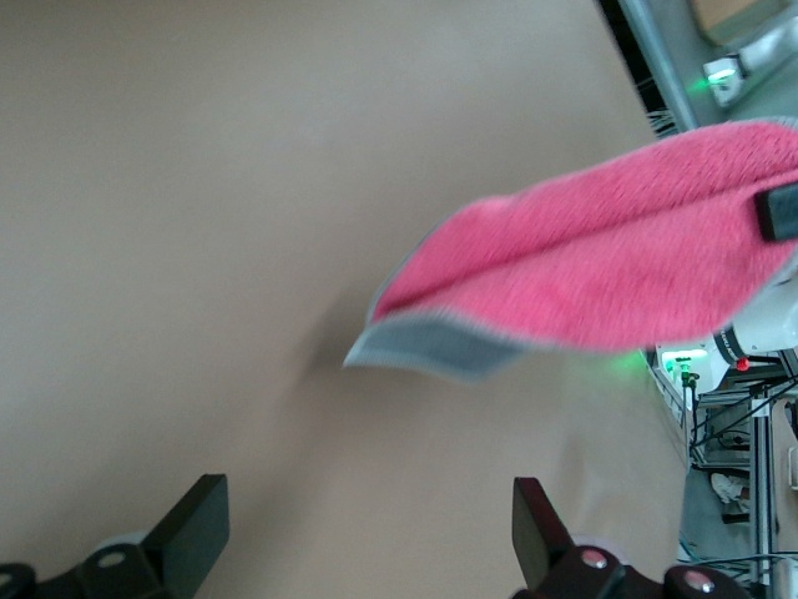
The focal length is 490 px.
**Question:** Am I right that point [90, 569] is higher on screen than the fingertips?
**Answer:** no

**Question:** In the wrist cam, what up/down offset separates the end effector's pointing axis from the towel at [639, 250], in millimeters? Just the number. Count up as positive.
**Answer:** 82

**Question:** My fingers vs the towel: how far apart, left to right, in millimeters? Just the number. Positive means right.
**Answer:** 122

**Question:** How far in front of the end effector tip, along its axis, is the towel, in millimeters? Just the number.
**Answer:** 71

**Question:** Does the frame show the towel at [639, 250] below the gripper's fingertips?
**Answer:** no

